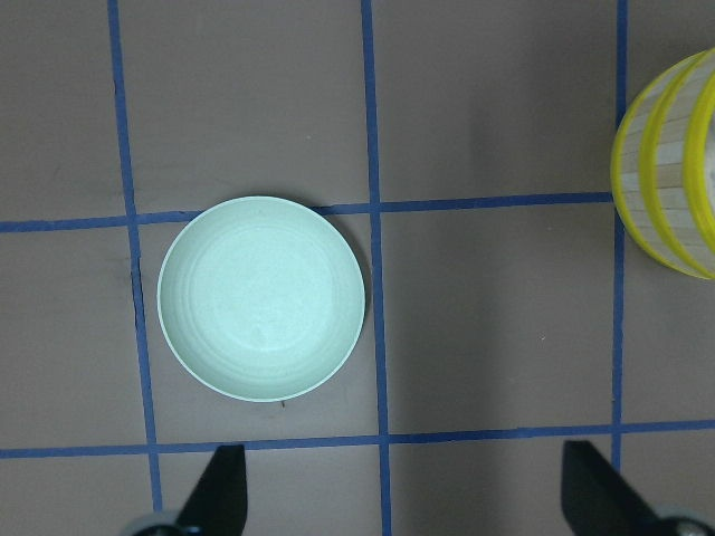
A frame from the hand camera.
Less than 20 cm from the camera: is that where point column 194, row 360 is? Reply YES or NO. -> NO
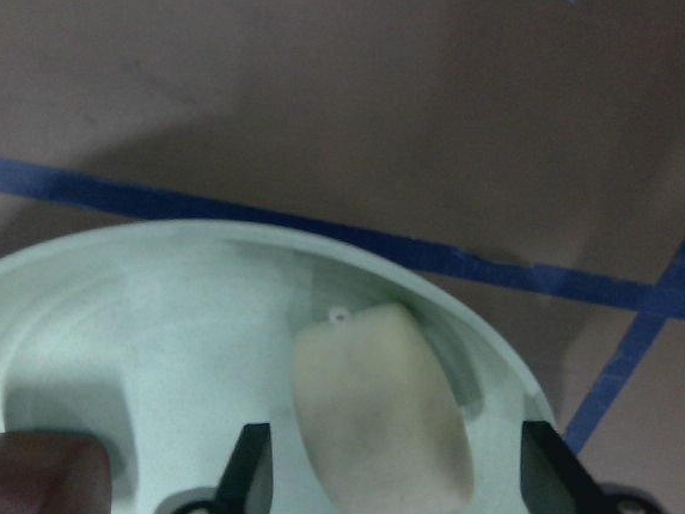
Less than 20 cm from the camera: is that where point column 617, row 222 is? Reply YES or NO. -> YES
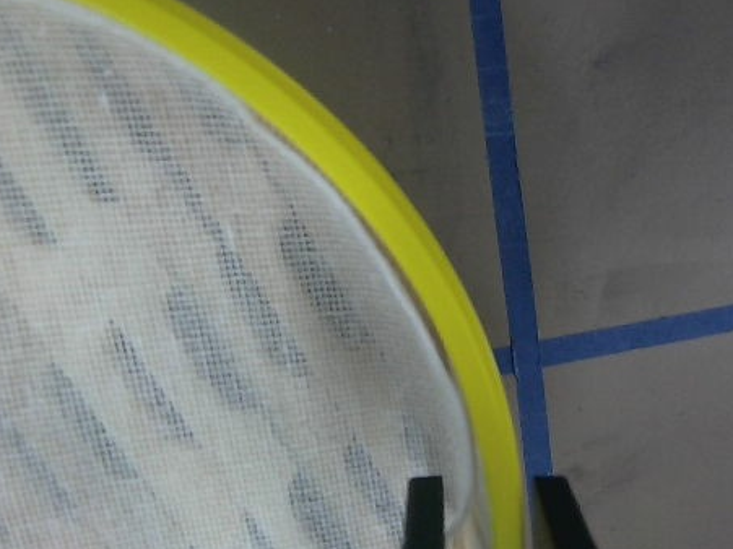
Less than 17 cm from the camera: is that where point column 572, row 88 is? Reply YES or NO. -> NO
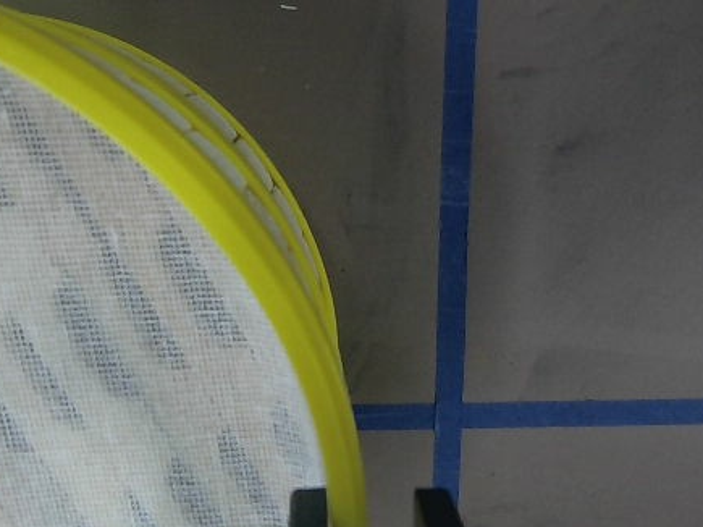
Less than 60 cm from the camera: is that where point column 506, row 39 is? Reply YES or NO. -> YES
